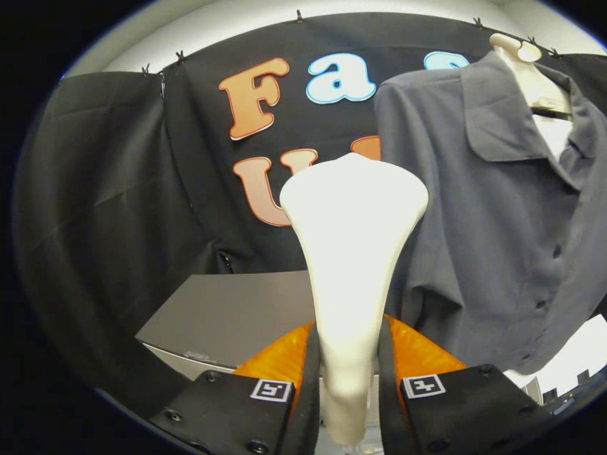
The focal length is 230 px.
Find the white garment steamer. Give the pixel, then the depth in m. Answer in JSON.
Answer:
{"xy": [351, 245], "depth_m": 0.114}

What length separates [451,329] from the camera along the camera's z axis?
0.22m

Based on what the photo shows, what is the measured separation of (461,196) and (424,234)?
2.47 inches

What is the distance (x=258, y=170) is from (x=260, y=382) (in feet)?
2.98

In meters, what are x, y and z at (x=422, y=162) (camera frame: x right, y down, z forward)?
(0.104, -0.068, 0.181)

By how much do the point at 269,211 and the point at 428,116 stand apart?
847mm

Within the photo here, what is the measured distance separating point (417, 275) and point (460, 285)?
0.08m

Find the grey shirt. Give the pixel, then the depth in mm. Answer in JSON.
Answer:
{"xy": [505, 224], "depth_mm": 174}

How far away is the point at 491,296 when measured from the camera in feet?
0.66

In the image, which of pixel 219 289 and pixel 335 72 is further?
pixel 335 72

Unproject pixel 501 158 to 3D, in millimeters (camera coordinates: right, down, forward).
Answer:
(185, -78, 153)

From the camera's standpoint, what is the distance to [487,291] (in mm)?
200

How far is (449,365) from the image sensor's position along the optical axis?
0.07 metres

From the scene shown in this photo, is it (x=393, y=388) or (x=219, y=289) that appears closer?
(x=393, y=388)

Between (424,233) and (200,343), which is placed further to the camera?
(200,343)

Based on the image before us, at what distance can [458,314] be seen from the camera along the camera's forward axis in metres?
0.18

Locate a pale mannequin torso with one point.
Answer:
(530,75)

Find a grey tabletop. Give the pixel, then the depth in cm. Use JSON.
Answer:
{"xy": [229, 313], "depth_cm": 44.5}

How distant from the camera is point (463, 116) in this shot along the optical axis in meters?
0.16

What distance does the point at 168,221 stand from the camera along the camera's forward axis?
2.961ft

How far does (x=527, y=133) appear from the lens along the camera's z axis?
126 mm
